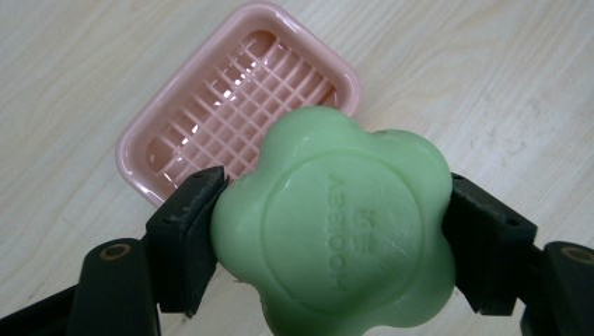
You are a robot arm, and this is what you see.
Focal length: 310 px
Find a green flower-shaped soap bar and give the pixel.

(334, 226)

Where in the image do you see the pink ribbed soap dish, and how far from the camera (in mm)?

(212, 118), 174 mm

How far does the spot at pixel (570, 76) lie from the point of view of this shot?

Roughly 195 mm

